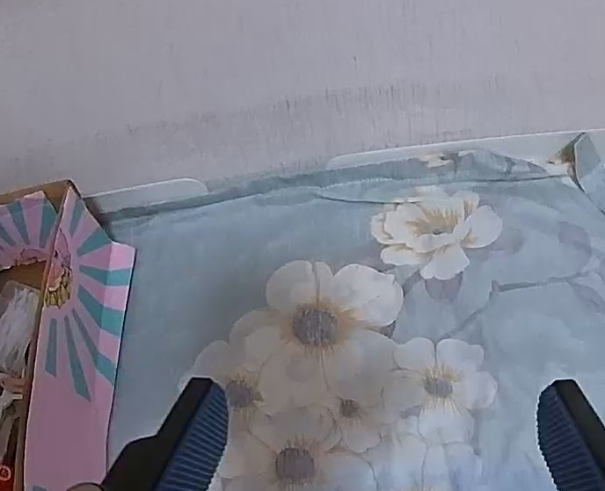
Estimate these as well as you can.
Prompt: Determine the distance from the spot at (3, 490) to the spot at (357, 487). I need it in centimeters.
Response: 28

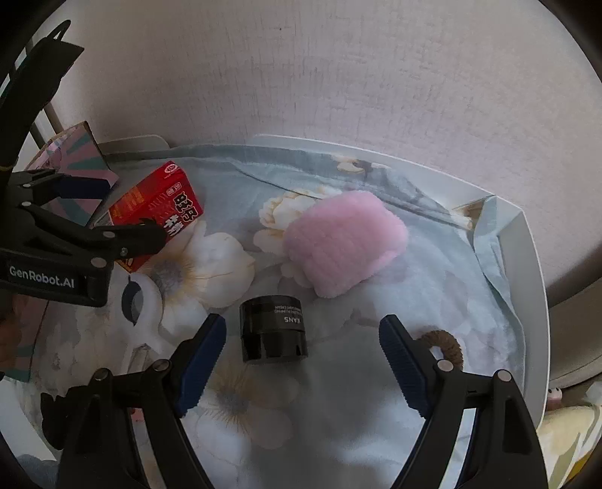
Prompt: Determine the distance from the spot at (386, 372) to the spot at (237, 257). I need it in centimeters.
Response: 12

